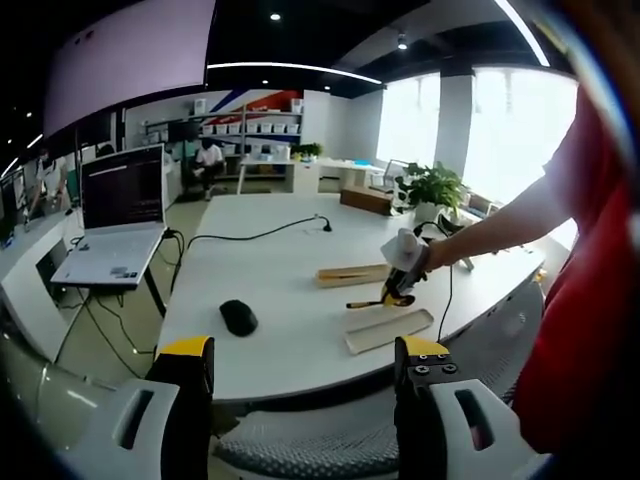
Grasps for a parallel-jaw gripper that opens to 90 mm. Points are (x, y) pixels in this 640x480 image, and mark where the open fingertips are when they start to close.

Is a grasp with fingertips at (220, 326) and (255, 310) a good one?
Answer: Yes

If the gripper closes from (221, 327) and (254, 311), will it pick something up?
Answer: Yes

